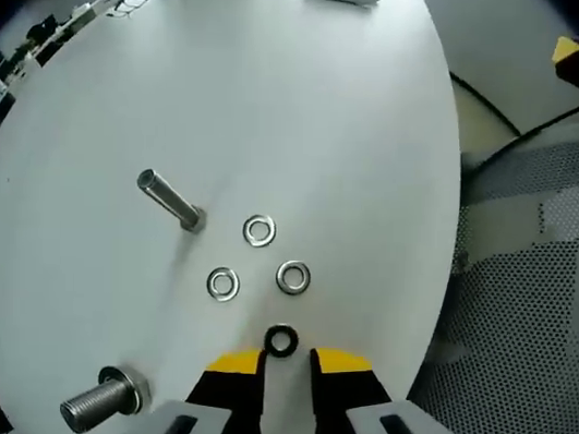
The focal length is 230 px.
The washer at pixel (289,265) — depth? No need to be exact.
5 inches

